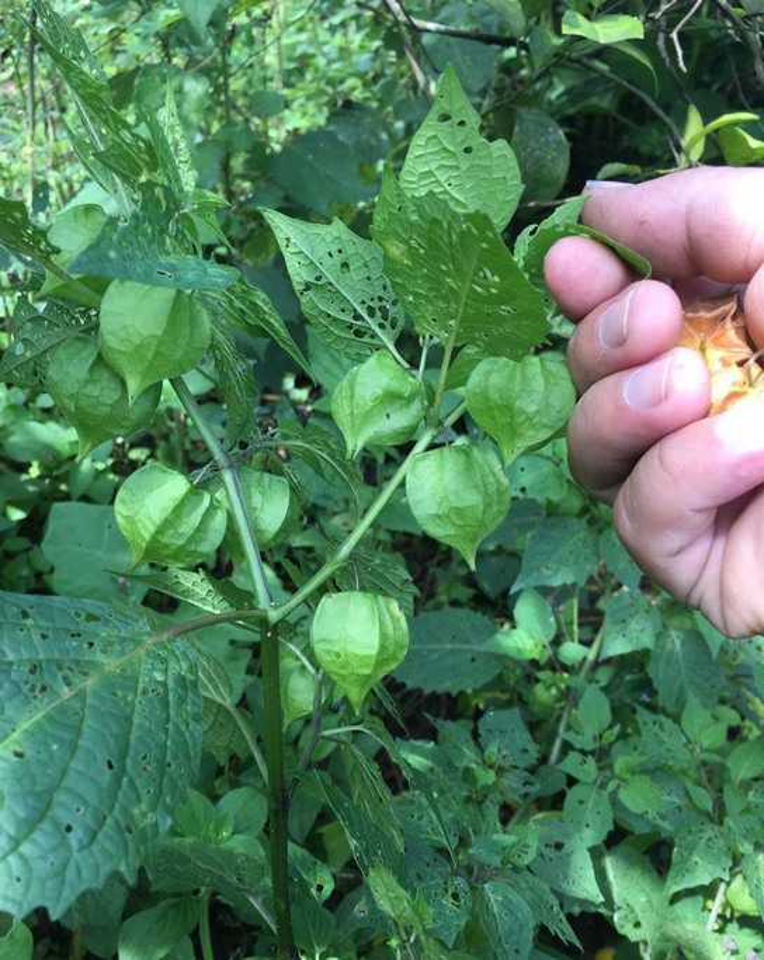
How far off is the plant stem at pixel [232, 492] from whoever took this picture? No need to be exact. 37 cm
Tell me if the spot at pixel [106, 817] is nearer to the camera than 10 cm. no
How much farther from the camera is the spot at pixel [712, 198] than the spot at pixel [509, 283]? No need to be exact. 14 cm
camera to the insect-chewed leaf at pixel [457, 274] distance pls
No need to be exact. 32 cm
